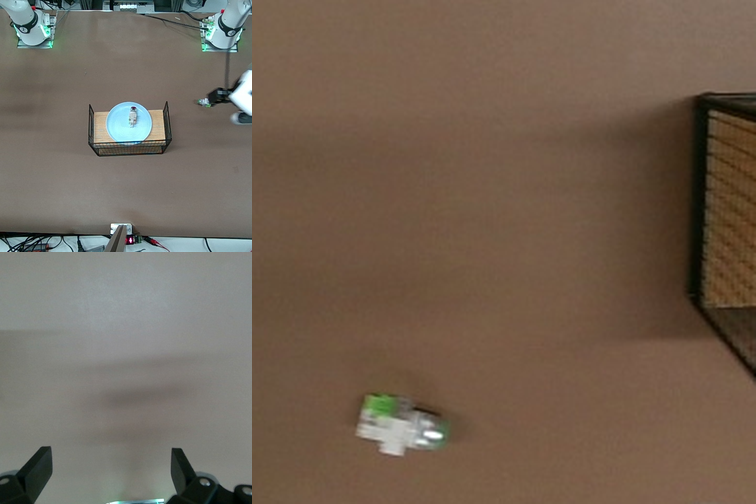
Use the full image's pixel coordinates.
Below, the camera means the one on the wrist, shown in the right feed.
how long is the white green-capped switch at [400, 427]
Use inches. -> ~2.7 in
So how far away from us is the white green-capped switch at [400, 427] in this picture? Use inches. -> ~22.1 in
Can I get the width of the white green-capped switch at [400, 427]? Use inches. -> ~1.7 in
